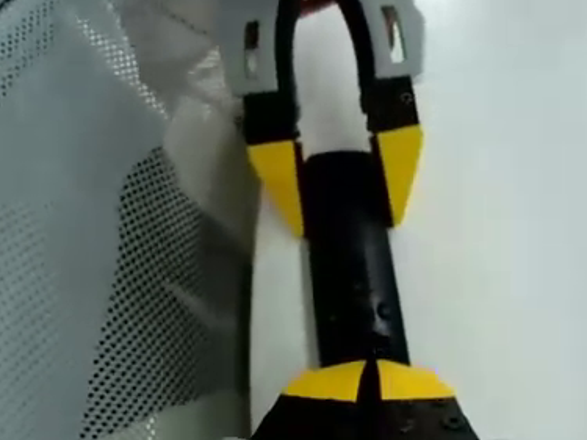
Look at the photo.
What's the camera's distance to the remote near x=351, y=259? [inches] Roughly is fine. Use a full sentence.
Along the camera's viewing axis, the remote near x=351, y=259 is 5 inches out.
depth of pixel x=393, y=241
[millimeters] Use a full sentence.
Pixel x=393, y=241 has a depth from the camera of 155 millimeters.
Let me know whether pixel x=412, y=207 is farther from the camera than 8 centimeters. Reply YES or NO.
YES
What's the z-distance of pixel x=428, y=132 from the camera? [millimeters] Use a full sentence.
Pixel x=428, y=132 appears at a camera distance of 179 millimeters.
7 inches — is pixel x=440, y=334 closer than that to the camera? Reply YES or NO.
YES
